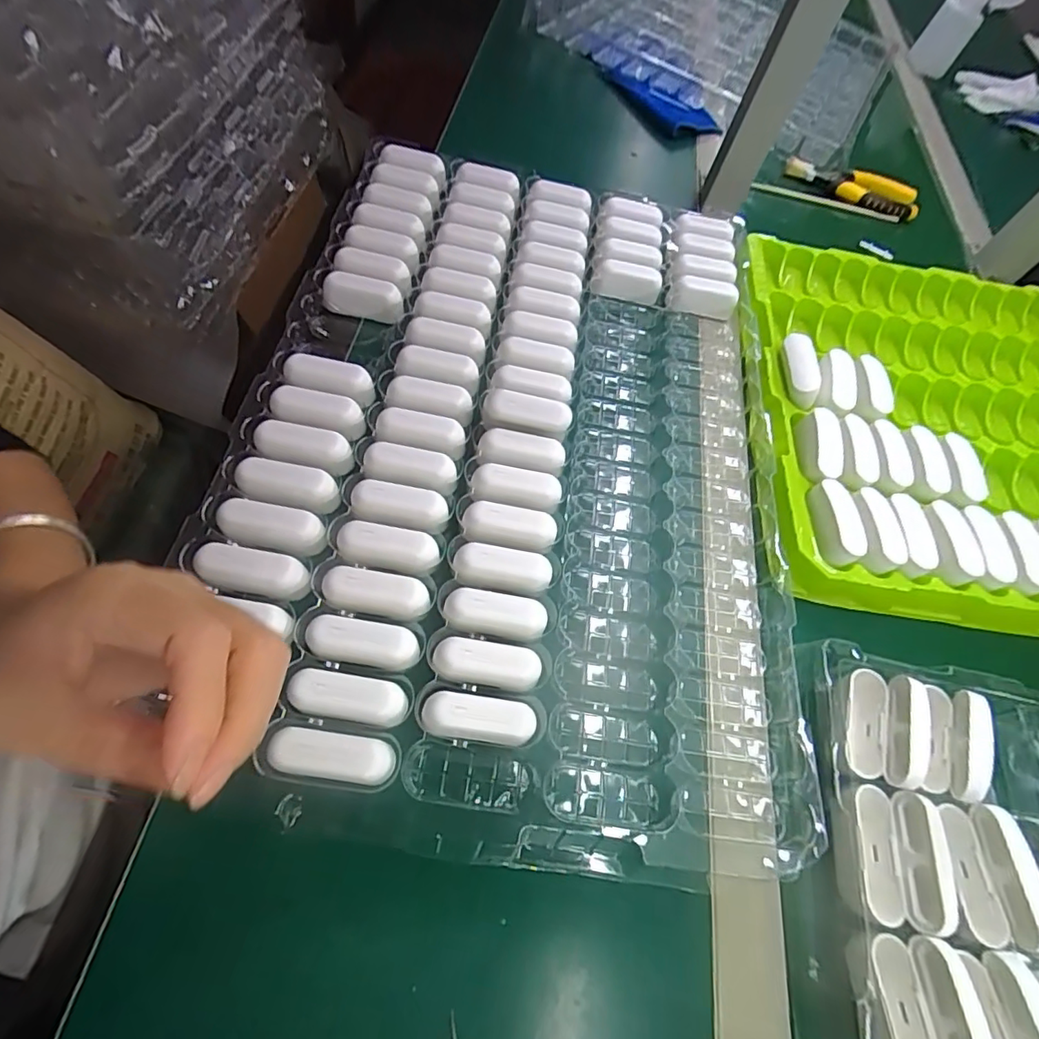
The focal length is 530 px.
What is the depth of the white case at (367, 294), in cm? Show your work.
Edges: (322, 290), (403, 306)
Actual size: about 6.8 cm
Size in the image = sqrt((403 - 322)^2 + (306 - 290)^2) = 83 px
Distance = focal length * actual size / size in the image = 530 * 6.8 / 83 = 43.4 cm
